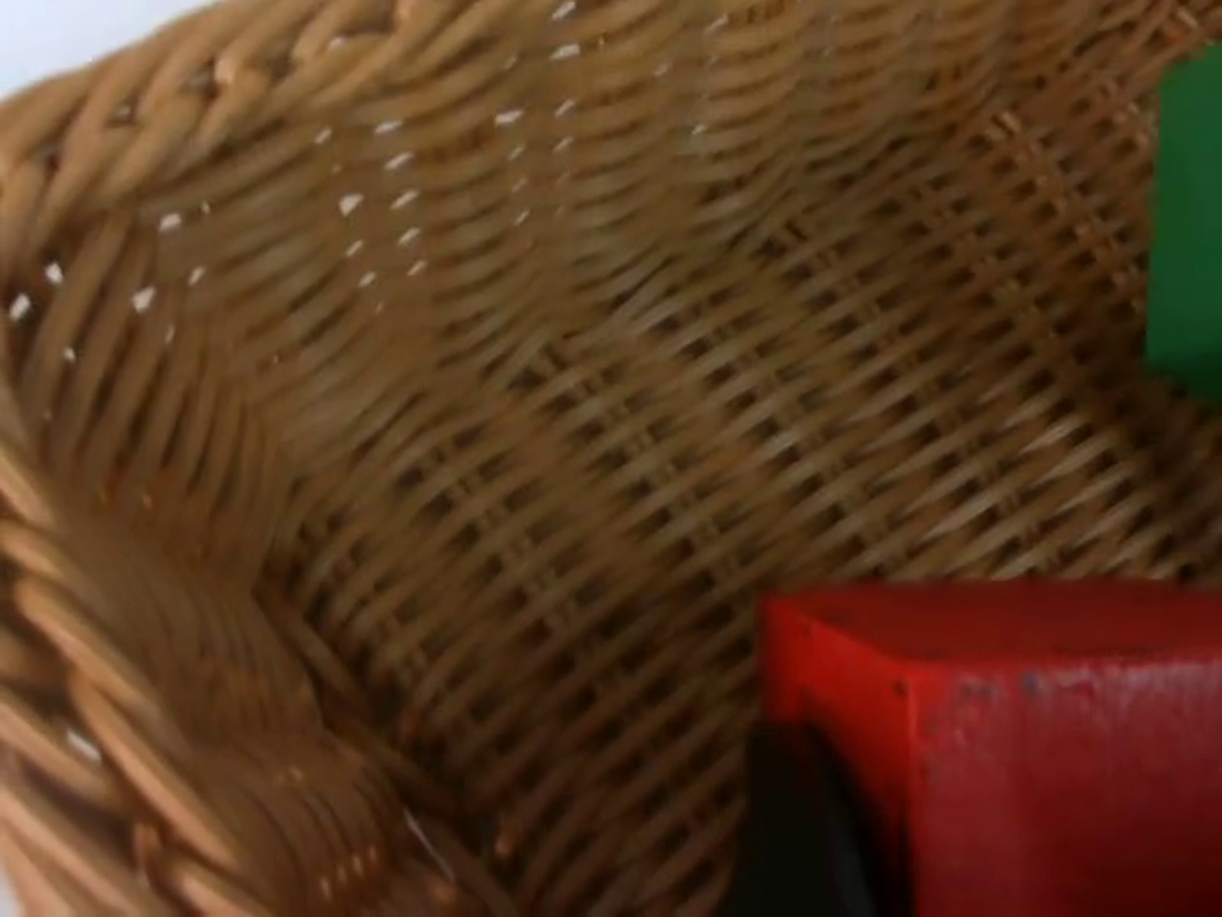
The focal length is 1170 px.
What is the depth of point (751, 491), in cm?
17.4
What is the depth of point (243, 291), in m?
0.131
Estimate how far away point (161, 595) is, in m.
0.110
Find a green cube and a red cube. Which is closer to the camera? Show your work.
Green cube: at (1188, 218), depth ≈ 16.0 cm
Red cube: at (1012, 734), depth ≈ 9.8 cm
Comparison: 9.8 < 16.0
Closer to the camera: red cube
